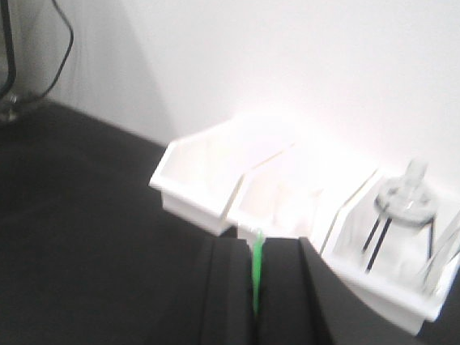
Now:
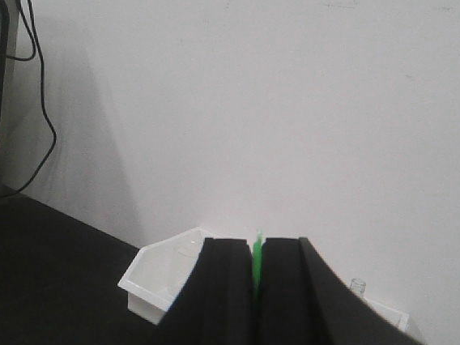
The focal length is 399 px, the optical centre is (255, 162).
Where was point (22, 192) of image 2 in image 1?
[48, 95]
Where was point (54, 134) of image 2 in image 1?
[71, 30]
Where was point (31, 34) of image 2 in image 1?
out of view
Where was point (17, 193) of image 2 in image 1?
[43, 97]
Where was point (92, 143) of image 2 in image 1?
[110, 35]
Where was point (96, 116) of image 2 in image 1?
[109, 1]
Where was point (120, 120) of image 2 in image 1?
[134, 3]
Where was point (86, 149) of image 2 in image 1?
[104, 42]
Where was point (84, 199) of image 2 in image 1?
[112, 98]
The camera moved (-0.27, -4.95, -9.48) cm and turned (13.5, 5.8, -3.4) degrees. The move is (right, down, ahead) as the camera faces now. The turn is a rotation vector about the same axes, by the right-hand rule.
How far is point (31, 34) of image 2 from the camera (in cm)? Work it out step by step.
In image 1: out of view, so can't triangulate
Estimated depth ~ 103.8 cm
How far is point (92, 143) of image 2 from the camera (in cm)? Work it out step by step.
In image 1: (110, 35)
Lens distortion: small
Corrected for the turn = (110, 35) rotated by (-13.5, -5.8, 3.4) degrees = (76, 121)
Shift in y = 121 - 143 = -22 px
Pixels from centre = 121 - 162 = -41 px
Depth = (focal length * move down - pixels from centre * move ahead) / shift = (399 * (-4.95) - (-41) * (-9.48)) / (-22) = (-1975.05 - 388.68) / (-22) = -2363.73 / (-22) = 107.4 cm
